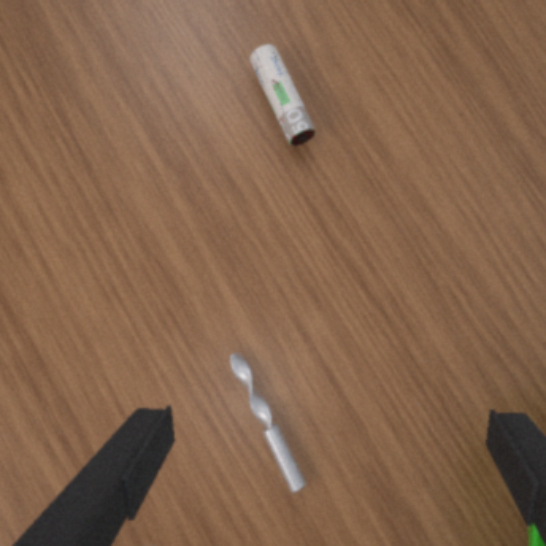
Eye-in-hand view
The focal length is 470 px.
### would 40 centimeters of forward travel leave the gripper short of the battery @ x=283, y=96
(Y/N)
N

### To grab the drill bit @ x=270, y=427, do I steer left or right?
left

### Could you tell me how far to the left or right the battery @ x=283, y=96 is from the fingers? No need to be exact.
left by 3 centimeters

